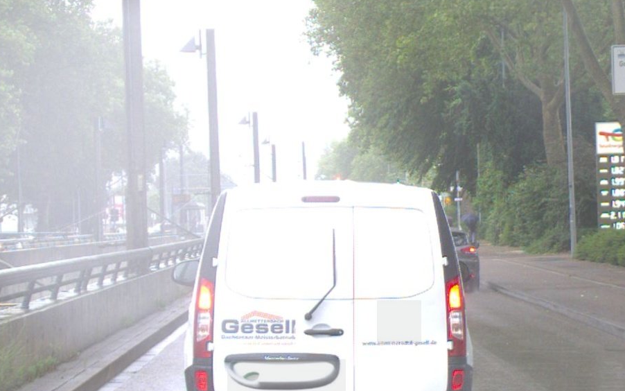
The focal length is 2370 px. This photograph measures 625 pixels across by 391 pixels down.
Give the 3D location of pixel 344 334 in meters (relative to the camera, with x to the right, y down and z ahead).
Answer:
(0.18, 0.79, 13.61)

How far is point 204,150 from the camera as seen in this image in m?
13.6

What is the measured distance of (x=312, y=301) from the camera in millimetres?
13614

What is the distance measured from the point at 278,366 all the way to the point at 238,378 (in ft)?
0.80

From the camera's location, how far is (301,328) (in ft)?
44.6

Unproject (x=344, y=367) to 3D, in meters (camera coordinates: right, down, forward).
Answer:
(0.18, 0.98, 13.62)

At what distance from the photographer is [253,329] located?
13.6 metres

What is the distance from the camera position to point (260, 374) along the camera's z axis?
13656mm

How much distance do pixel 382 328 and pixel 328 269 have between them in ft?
1.51

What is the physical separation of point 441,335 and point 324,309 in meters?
0.69

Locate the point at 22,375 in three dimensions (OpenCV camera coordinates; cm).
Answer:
(-207, 128, 1697)

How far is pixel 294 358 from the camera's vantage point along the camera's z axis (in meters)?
13.6

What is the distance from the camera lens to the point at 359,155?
44.9ft

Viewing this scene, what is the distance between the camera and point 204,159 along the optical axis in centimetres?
1358

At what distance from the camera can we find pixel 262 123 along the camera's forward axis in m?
13.6

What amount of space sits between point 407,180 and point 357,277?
0.63 meters
